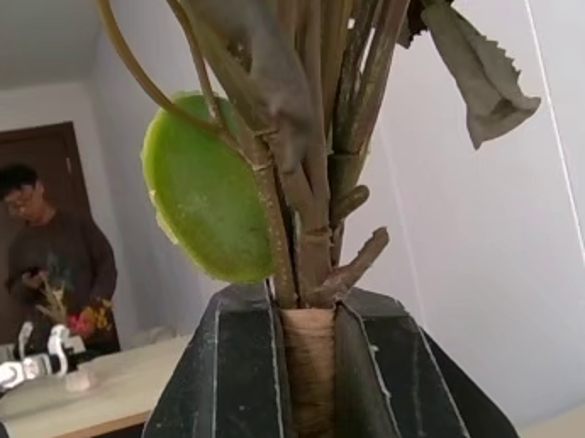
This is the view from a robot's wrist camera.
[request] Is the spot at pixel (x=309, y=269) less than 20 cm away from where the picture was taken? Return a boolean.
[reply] true
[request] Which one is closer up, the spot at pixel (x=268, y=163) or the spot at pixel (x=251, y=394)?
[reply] spot at pixel (x=251, y=394)
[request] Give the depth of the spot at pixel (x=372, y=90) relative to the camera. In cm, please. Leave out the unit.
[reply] 9.1
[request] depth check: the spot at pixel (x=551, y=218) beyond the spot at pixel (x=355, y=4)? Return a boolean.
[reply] true
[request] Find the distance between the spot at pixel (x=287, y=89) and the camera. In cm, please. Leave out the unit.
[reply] 8.3
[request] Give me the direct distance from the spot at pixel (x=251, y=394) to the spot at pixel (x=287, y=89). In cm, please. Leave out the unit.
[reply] 3.7
